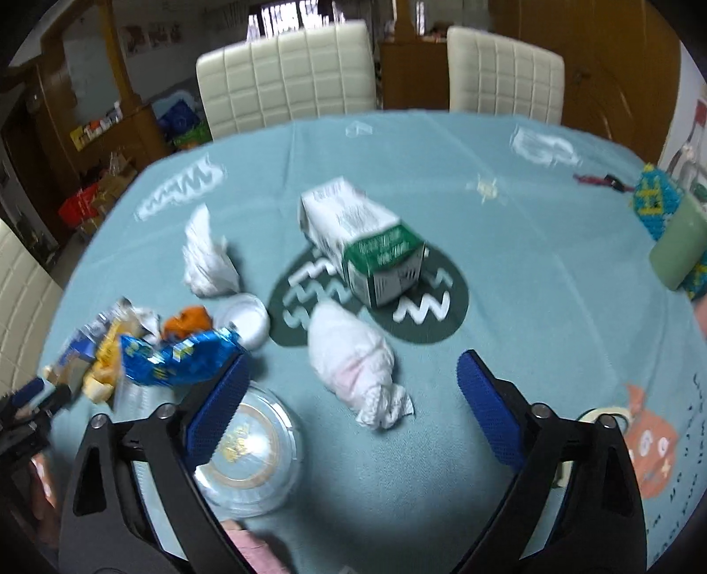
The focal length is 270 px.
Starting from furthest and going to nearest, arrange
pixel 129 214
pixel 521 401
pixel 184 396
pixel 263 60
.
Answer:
pixel 263 60
pixel 129 214
pixel 184 396
pixel 521 401

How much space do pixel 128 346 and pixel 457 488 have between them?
0.216 meters

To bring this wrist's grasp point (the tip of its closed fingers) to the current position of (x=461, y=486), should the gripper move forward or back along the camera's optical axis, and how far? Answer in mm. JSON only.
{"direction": "back", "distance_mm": 18}

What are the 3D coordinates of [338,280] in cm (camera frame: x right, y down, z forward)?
(-1.1, -0.3, 20.6)

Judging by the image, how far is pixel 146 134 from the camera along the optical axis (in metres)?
1.404

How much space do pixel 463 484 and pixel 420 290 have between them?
13.4cm

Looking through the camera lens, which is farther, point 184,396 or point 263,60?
point 263,60

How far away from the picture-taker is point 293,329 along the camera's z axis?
7.19 inches

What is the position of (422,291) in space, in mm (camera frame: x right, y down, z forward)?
(50, 5, 193)

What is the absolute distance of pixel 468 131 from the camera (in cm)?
36.9

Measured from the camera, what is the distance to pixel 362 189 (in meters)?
0.276

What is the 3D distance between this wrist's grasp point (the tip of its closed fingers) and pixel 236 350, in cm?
6.9

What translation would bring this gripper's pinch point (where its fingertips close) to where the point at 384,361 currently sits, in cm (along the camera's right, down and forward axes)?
(1.6, 0.5, 1.0)

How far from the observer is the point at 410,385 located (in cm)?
15.3

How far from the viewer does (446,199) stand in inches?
10.09

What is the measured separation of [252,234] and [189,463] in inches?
8.77

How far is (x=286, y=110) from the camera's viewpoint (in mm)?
509

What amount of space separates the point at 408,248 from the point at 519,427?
0.124m

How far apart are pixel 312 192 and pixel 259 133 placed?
1.089ft

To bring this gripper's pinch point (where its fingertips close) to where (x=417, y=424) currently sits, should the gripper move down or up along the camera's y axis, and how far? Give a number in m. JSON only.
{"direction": "down", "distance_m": 0.044}

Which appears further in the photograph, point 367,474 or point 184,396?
point 184,396

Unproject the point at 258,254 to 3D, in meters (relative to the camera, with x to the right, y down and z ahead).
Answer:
(-0.083, -0.025, 0.230)

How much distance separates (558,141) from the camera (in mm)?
361

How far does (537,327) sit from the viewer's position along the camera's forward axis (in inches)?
6.45

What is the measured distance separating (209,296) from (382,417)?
0.167 metres

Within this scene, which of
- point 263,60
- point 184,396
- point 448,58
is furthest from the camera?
point 448,58

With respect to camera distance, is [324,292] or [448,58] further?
[448,58]
